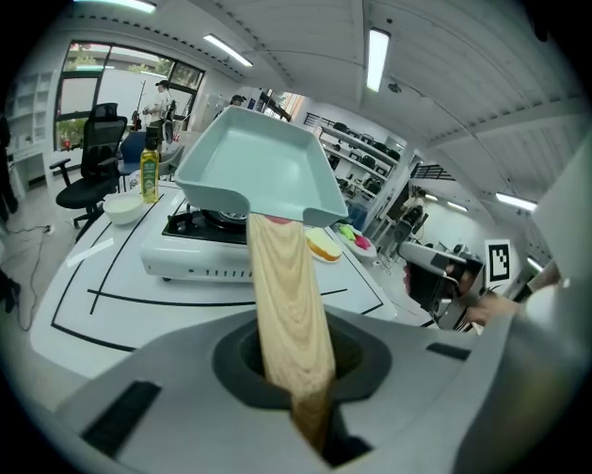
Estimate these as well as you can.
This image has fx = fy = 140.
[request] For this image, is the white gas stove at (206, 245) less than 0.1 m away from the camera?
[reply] No.
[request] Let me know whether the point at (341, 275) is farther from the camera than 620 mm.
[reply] No.
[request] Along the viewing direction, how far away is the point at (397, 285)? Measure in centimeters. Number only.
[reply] 218.4
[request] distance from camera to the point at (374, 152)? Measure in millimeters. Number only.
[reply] 2521
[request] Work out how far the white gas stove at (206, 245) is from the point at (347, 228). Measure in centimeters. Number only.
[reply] 238.7
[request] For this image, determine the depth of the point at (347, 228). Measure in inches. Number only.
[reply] 92.1
